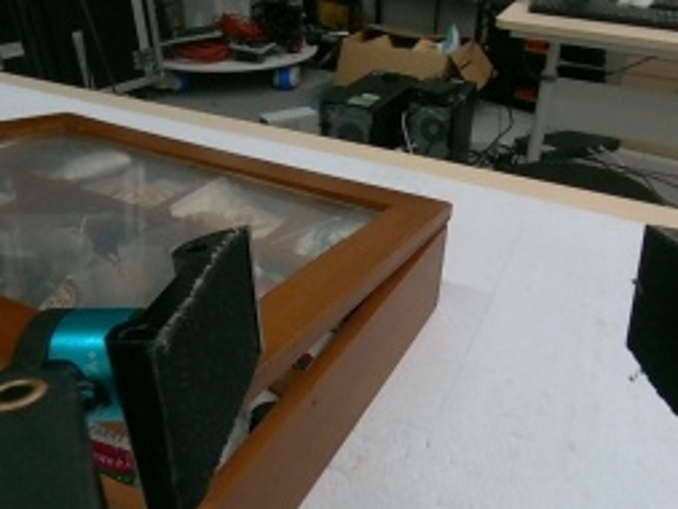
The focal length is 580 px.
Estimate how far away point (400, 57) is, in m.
2.424
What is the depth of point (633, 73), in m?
2.151
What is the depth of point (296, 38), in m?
2.978
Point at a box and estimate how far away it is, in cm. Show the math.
Location: (376, 49)
Endpoints: (342, 55), (486, 58)
Size in pixels = √((486 - 342)² + (58 - 55)²) = 144 px
Real size ≈ 63.6 cm
Distance = focal length × real size / size in pixels = 580 × 63.6 / 144 = 256.2 cm
